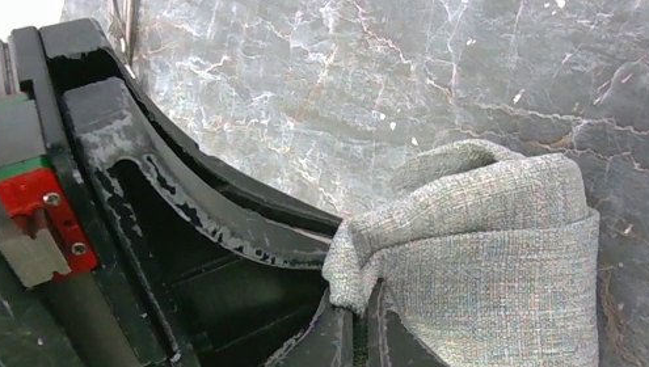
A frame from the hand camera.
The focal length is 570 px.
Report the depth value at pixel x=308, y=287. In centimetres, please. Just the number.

14.5

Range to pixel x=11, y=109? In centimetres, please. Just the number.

10.0

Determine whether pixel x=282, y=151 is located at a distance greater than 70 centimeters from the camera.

no

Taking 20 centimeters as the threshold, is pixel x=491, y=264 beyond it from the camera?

no

